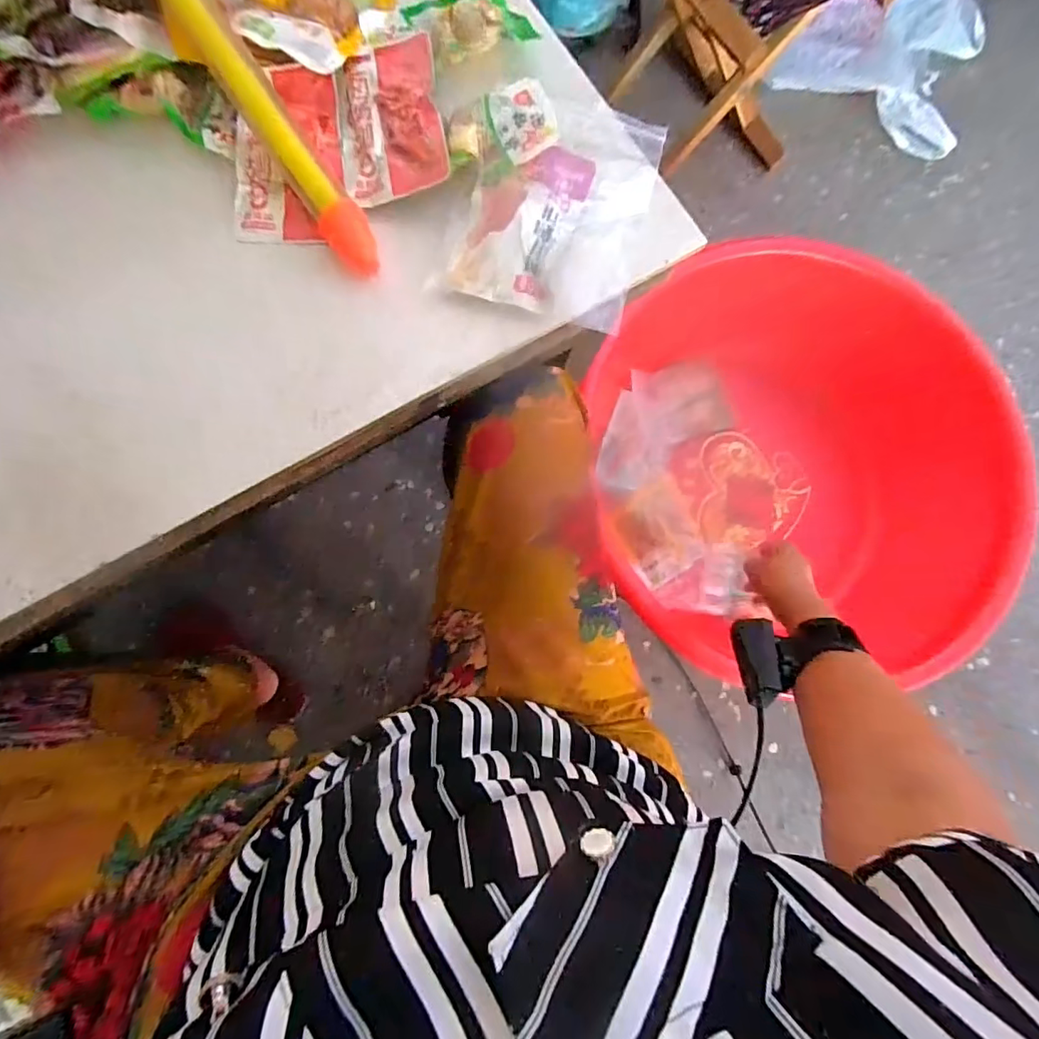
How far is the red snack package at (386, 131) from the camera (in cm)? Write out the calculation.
Opposite edges: (376, 46), (402, 198)
Real size: about 11.4 cm
Size in the image = sqrt((402 - 376)^2 + (198 - 46)^2) = 154 px
Focal length: about 520 px
Depth = focal length * real size / size in the image = 520 * 11.4 / 154 = 38.5 cm
